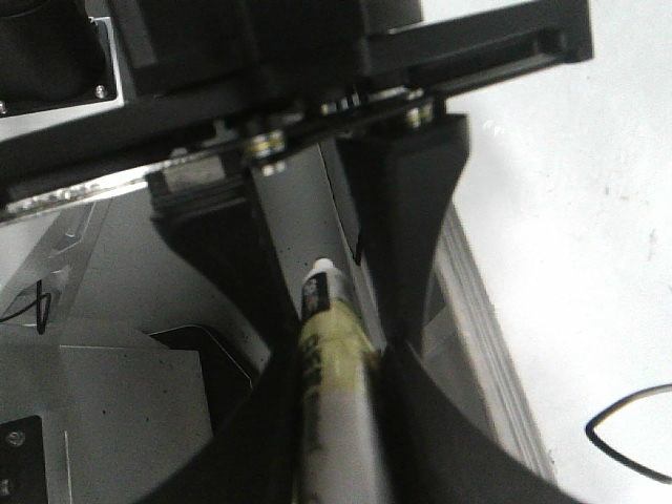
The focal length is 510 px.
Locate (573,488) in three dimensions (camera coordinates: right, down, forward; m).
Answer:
(0.095, 0.101, 0.212)

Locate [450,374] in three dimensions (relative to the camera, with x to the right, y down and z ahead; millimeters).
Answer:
(54, 65, 250)

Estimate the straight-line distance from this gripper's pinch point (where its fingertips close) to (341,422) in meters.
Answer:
0.03

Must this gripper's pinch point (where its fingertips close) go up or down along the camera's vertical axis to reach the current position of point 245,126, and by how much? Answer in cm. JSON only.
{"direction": "up", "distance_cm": 5.6}

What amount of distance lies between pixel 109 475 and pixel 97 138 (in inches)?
21.13

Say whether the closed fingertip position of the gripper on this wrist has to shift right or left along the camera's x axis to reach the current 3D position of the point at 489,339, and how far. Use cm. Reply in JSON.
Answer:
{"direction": "right", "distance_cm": 6.9}

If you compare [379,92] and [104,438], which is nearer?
[379,92]

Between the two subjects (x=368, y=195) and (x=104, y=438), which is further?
(x=104, y=438)

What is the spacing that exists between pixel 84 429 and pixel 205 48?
526mm

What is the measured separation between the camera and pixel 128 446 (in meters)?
0.58

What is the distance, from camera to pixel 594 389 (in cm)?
21.3

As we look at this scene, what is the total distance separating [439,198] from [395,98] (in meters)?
0.03

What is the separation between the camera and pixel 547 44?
117mm

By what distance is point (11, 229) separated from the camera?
15.41 inches

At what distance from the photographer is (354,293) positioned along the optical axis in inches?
5.07

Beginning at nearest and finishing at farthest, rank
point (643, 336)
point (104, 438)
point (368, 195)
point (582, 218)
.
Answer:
point (368, 195), point (643, 336), point (582, 218), point (104, 438)

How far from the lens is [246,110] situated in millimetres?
107

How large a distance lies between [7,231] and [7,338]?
11.5 centimetres

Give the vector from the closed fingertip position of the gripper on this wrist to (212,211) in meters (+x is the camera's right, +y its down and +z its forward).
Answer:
(-0.030, -0.039, 0.001)

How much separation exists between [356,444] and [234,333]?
1095 mm

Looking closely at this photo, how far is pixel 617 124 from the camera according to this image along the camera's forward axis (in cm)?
22.4

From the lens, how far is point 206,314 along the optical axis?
1.15m

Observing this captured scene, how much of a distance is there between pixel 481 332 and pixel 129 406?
1.661ft

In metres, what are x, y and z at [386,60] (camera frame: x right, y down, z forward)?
(0.010, -0.039, 0.110)

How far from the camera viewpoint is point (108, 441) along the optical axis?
0.55 metres

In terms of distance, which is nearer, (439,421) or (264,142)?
(439,421)

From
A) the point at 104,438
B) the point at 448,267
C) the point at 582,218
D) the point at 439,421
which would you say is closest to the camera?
the point at 439,421
